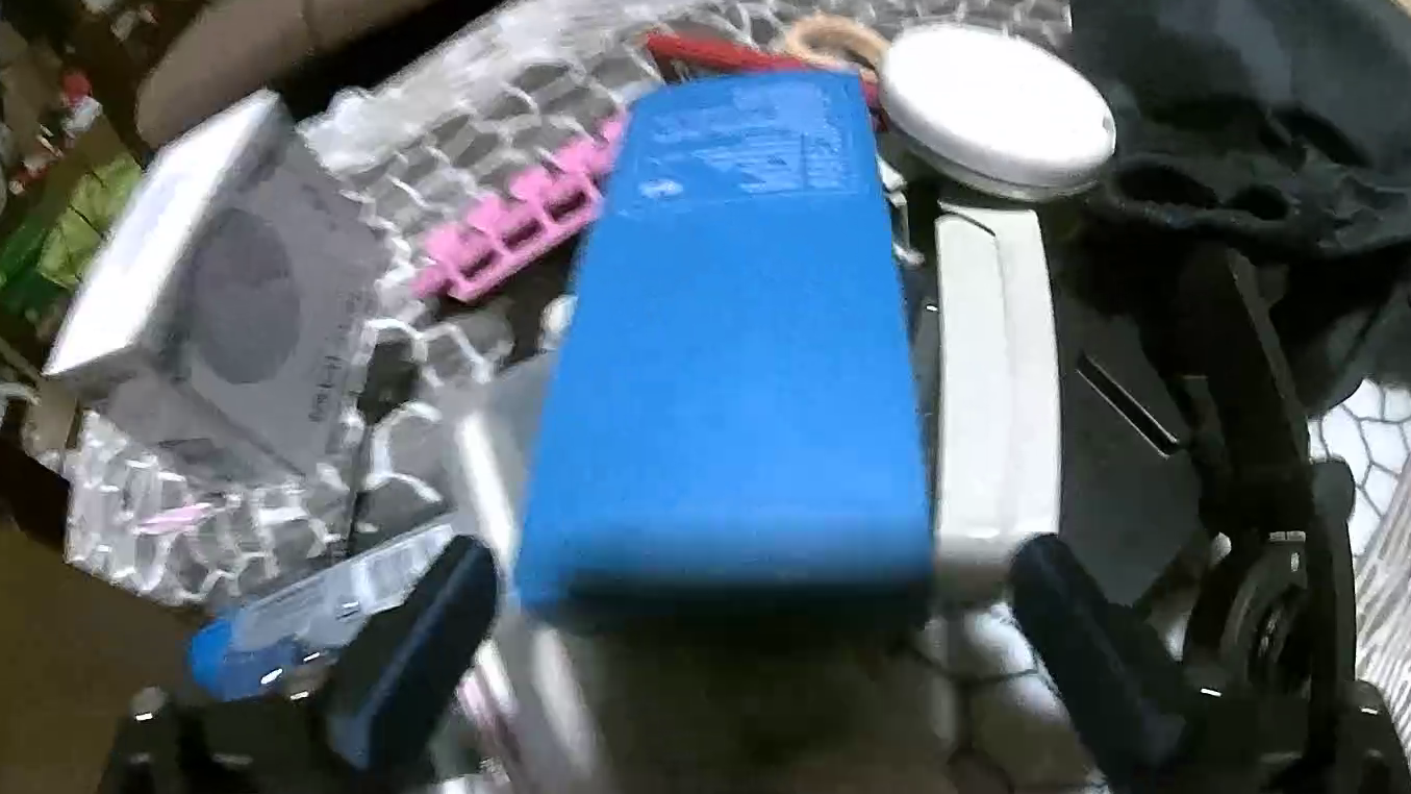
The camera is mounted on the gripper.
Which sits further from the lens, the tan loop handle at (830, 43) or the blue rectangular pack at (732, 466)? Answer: tan loop handle
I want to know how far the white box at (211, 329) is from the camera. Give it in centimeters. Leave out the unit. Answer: 14.9
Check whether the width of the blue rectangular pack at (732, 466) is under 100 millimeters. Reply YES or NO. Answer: YES.
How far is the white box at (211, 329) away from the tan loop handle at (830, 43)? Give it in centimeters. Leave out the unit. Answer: 28.8
